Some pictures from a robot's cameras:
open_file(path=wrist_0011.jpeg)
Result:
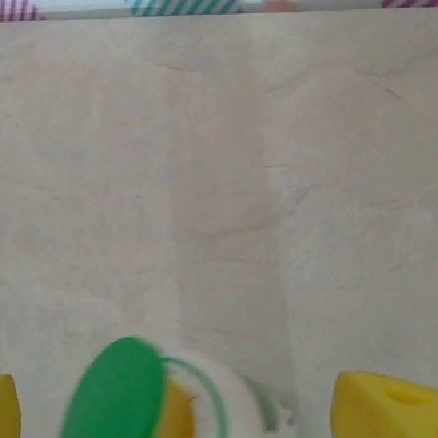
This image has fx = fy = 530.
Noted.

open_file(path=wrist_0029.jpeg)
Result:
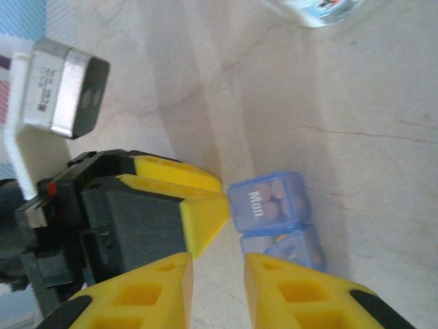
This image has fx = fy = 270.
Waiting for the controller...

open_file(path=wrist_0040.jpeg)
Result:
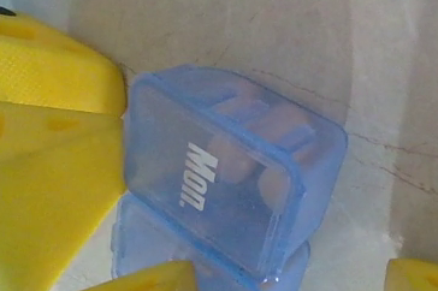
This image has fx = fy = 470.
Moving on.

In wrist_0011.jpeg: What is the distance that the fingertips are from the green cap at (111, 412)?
approx. 4.7 cm
